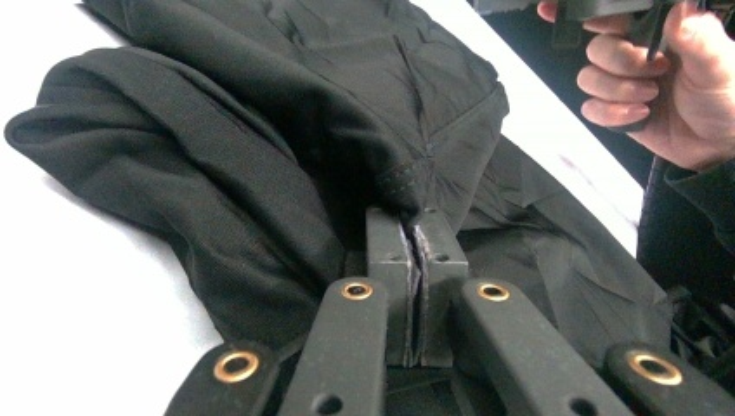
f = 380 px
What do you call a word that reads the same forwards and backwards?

A palindrome

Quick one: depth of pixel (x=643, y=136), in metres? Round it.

0.26m.

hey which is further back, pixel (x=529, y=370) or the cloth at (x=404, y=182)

The cloth at (x=404, y=182).

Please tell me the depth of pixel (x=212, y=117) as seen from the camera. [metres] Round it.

0.09m.

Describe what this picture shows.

A dark gripper is at a piece of black fabric on a white surface, while a person's hand holds a dark object in the upper right corner.

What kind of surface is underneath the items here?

They are on a plain white surface.

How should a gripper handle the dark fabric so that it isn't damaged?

Grip a fold gently and lift slowly so the fabric doesn't snag or tear.

